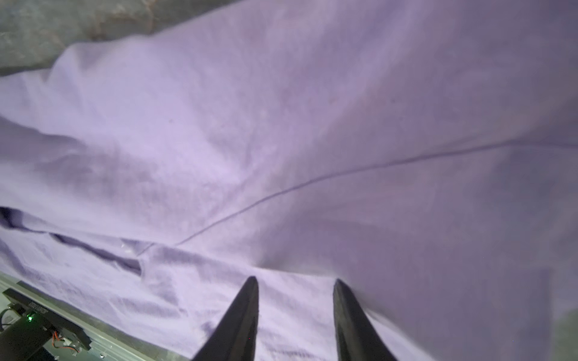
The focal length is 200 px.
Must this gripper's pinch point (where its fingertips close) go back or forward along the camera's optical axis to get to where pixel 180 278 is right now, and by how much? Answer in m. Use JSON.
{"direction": "forward", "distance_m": 0.044}

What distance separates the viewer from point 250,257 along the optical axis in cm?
10.5

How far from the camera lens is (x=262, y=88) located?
2.86 inches

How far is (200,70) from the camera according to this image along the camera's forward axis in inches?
2.93

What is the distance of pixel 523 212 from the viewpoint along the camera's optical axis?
0.223ft

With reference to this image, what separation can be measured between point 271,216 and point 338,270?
0.038m

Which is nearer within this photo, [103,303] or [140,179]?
[140,179]

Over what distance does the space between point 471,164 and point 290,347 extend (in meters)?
0.149

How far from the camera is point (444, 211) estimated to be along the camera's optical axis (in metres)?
0.076

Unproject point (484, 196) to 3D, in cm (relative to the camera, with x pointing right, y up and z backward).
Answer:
(6.6, -0.7, -7.0)

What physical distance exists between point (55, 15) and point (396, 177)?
0.154 metres

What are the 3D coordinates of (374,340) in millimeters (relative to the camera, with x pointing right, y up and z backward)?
(25, -47, -62)

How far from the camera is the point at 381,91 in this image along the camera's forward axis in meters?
0.066

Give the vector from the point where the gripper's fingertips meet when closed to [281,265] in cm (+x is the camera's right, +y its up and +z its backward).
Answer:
(-0.6, 1.0, -0.4)

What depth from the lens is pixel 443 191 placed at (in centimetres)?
7.4

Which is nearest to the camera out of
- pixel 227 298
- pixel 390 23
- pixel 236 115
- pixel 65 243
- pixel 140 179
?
pixel 390 23

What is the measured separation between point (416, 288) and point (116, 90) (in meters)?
0.147

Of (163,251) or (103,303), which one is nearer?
(163,251)

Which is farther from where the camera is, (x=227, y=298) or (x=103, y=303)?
(x=103, y=303)

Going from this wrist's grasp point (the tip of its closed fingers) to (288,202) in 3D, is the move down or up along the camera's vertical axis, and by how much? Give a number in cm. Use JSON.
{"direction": "up", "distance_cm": 3.9}

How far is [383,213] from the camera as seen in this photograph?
0.273 ft

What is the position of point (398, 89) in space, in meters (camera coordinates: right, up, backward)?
(0.033, 0.025, -0.064)

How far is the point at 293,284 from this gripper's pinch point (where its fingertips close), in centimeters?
1.6

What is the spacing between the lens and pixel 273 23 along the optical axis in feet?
0.213

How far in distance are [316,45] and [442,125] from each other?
47 millimetres

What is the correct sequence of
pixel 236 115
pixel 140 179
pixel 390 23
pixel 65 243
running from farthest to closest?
pixel 65 243 → pixel 140 179 → pixel 236 115 → pixel 390 23

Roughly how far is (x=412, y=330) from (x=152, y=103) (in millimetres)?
144
